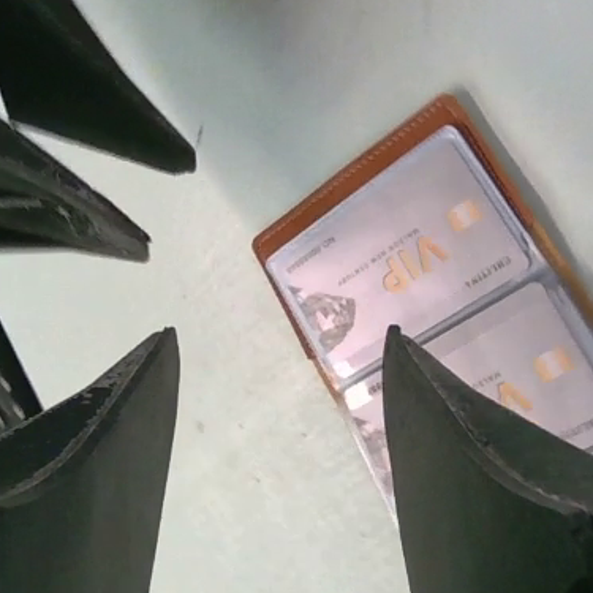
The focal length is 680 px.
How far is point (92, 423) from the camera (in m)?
0.093
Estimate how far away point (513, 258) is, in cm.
22.9
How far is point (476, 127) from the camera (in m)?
0.248
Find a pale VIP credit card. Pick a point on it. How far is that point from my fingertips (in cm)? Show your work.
Where the fingertips would meet: at (278, 346), depth ~ 14.9 cm
Pale VIP credit card: at (416, 245), depth ~ 24.8 cm
Forward = object depth - fingertip depth = 24.8 - 14.9 = 9.9 cm
Right of the fingertips ~ 4.9 cm
Down from the fingertips ~ -2.5 cm
Straight-line distance = sqrt(forward**2 + right**2 + down**2) = sqrt(9.9**2 + 4.9**2 + (-2.5)**2) = 11.3 cm
